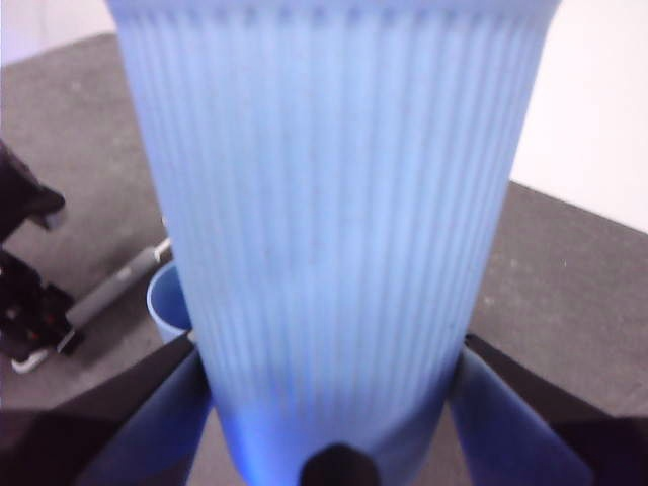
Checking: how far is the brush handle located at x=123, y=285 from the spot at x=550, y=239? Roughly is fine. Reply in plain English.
~54 centimeters
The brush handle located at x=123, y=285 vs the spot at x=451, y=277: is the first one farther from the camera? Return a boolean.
true
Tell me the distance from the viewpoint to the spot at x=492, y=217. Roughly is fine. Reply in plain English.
Around 7 centimeters.
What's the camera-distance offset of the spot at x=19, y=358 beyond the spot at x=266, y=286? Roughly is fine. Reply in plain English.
Roughly 31 centimeters.
